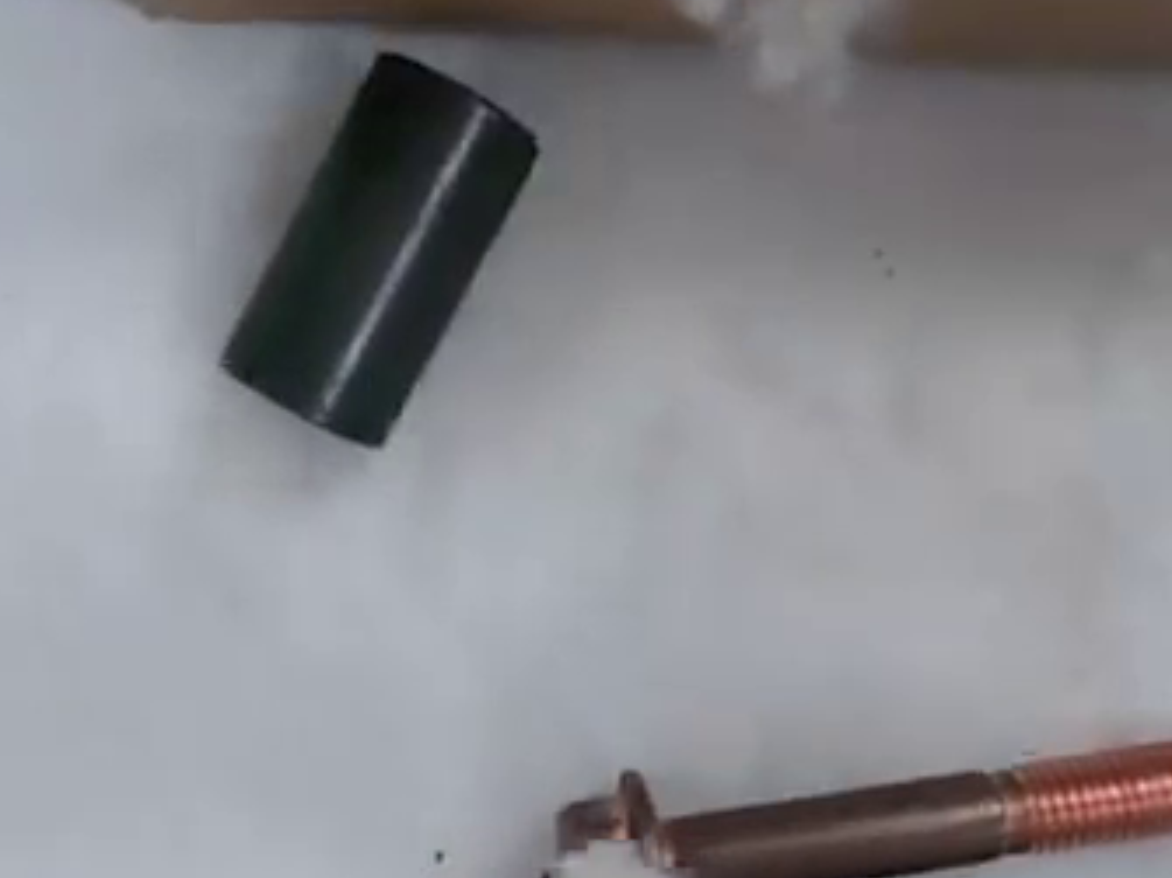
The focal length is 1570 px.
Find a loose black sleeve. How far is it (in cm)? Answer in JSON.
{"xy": [383, 239], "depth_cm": 15.6}
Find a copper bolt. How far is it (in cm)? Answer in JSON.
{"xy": [925, 827], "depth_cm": 16.9}
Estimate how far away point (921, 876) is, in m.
0.181
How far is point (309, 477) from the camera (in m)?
0.173
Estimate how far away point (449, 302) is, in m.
0.160
